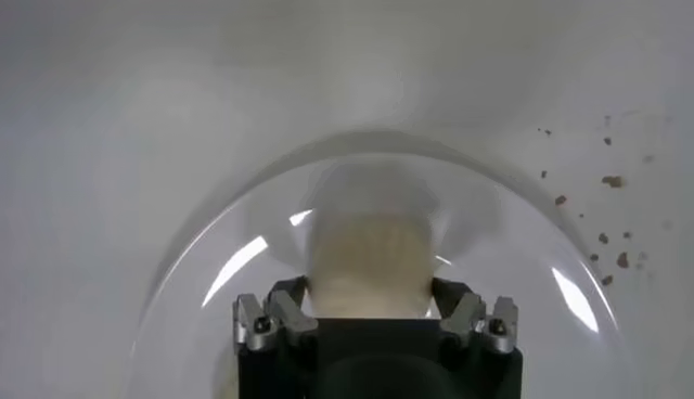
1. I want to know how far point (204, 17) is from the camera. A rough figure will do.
Roughly 262 mm.
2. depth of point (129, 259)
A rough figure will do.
Roughly 248 mm.
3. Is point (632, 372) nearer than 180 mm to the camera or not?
No.
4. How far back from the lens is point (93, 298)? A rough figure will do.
It's roughly 246 mm from the lens.
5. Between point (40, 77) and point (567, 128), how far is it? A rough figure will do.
It's about 388 mm.
